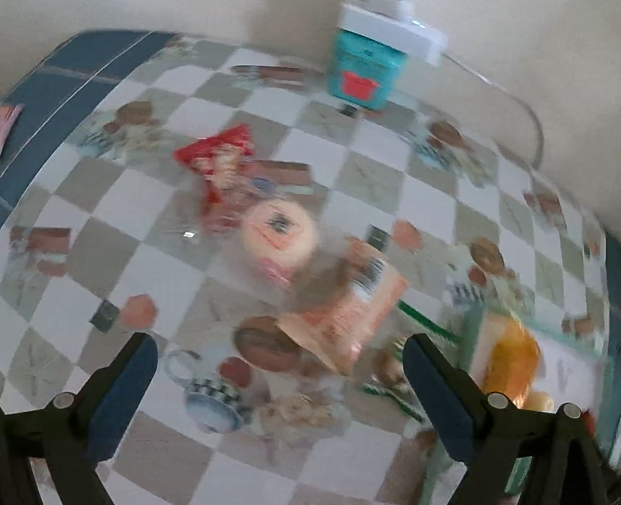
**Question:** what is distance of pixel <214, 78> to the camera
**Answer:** 335 mm

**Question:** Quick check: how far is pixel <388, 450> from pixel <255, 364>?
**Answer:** 130 mm

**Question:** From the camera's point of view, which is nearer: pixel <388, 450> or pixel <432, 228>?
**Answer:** pixel <388, 450>

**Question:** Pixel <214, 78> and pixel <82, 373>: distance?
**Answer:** 363 mm

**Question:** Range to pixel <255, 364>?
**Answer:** 216 mm

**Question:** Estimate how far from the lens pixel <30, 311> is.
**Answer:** 187 mm

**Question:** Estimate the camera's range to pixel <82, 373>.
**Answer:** 182 mm

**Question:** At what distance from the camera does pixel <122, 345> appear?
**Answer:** 199 mm

